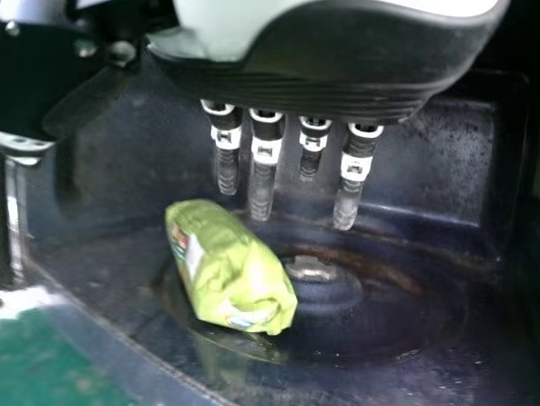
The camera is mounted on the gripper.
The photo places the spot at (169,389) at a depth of 0.128 metres.
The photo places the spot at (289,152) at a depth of 0.409 metres.
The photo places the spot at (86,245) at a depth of 0.240 metres.
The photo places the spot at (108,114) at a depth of 0.257 metres.
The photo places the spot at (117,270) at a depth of 0.212 metres.
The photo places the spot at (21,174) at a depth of 0.199 metres.
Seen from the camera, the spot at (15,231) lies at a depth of 0.202 metres.
